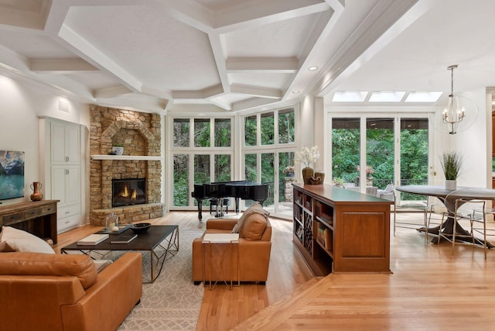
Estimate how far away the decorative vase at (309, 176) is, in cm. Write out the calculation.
Edges: (308, 167), (308, 184)
Real size: about 31.5 cm
Size in pixels = 184 - 167 = 17 px
Focal length: about 260 px
Distance = focal length * real size / size in pixels = 260 * 31.5 / 17 = 481.8 cm
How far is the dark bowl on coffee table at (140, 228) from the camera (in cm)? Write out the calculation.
Edges: (130, 228), (149, 228)
Real size: about 28.3 cm
Size in pixels = 149 - 130 = 19 px
Distance = focal length * real size / size in pixels = 260 * 28.3 / 19 = 387.3 cm
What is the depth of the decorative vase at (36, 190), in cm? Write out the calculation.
Edges: (36, 181), (36, 201)
Real size: about 35.6 cm
Size in pixels = 201 - 181 = 20 px
Distance = focal length * real size / size in pixels = 260 * 35.6 / 20 = 462.8 cm
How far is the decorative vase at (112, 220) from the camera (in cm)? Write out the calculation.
Edges: (111, 211), (112, 231)
Real size: about 30.1 cm
Size in pixels = sqrt((112 - 111)^2 + (231 - 211)^2) = 20 px
Distance = focal length * real size / size in pixels = 260 * 30.1 / 20 = 391.3 cm
